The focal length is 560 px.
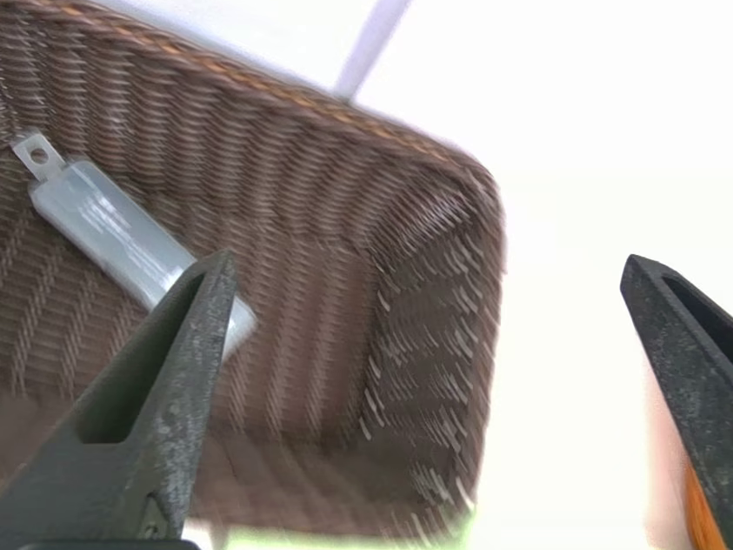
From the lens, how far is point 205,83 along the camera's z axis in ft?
0.91

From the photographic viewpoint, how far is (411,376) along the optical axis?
1.014ft

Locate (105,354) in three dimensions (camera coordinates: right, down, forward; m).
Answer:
(-0.138, 0.042, 0.301)

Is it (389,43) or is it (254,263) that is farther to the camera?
(254,263)

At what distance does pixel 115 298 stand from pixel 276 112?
135 mm

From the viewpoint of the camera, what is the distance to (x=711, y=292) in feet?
1.25

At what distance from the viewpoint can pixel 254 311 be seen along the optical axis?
336 millimetres

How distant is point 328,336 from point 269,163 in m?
0.11

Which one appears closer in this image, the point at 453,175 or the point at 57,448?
the point at 57,448

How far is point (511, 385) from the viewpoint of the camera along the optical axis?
1.283 ft

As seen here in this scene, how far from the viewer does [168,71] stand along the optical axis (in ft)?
0.90

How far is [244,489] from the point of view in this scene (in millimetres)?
226

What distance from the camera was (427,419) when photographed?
28.2 cm

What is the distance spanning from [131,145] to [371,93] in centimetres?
13.9

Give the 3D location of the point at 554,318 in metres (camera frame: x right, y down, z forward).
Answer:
(0.144, 0.033, 0.423)

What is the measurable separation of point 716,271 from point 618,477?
0.529 feet

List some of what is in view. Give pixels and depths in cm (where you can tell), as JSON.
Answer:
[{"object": "brown basket", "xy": [390, 256], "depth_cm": 36.0}, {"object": "clear case", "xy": [112, 230]}]
